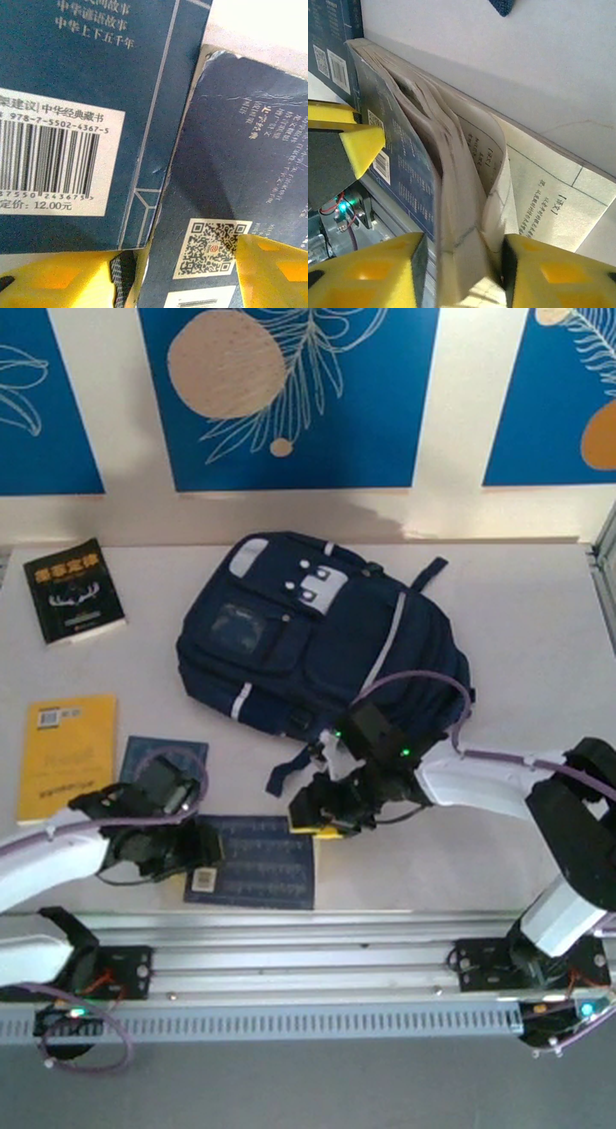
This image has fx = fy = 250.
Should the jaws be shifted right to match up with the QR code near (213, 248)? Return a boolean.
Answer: True
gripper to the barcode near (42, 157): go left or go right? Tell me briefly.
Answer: That's left.
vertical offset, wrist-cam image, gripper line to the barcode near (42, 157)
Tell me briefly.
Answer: Nudge it 0.046 metres up.
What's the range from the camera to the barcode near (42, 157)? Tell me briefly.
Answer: Estimated at 0.057 metres.
